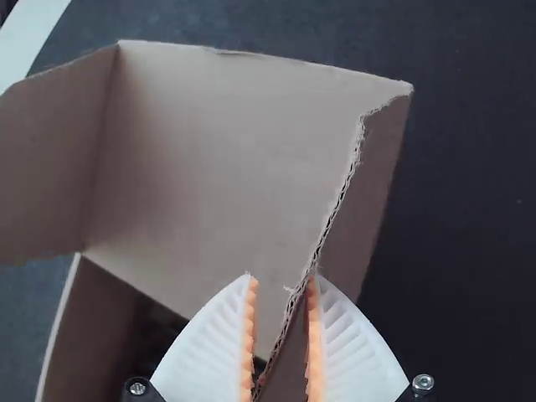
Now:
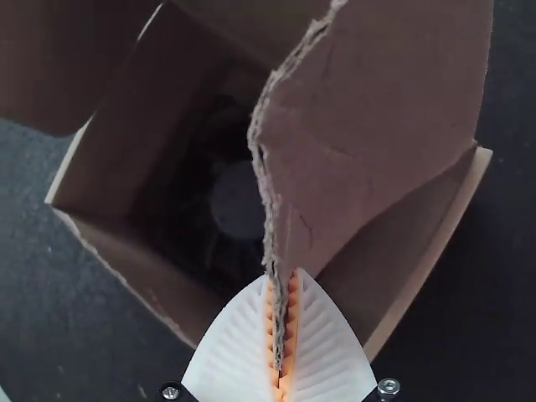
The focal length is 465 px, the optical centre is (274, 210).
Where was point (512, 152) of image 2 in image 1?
[411, 324]
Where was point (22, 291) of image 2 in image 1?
out of view
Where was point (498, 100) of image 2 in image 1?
[397, 272]
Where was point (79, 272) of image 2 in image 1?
out of view
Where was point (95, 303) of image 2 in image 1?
out of view
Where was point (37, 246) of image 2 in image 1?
out of view
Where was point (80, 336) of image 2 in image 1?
out of view
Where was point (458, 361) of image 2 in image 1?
out of view
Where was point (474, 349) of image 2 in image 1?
out of view
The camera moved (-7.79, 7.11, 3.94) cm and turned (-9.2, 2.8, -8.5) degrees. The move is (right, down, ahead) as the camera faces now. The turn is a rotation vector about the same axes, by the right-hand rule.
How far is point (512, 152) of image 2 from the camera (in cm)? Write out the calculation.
In image 1: (411, 324)
Lens distortion: too large to triangulate
Depth by eye ≈ 23.7 cm
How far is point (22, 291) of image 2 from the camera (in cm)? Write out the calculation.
In image 1: out of view, so can't triangulate
Depth by eye ≈ 32.4 cm
